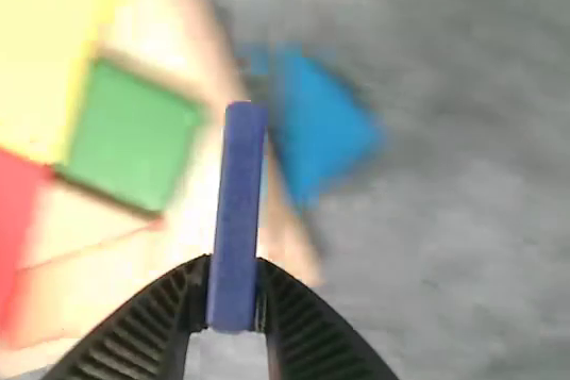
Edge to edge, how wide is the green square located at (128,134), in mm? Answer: 35 mm
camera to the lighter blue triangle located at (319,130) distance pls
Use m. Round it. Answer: 0.14 m
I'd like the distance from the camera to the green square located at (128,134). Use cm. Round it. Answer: 14 cm
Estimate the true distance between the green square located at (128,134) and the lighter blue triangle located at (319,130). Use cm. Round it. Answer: 6 cm
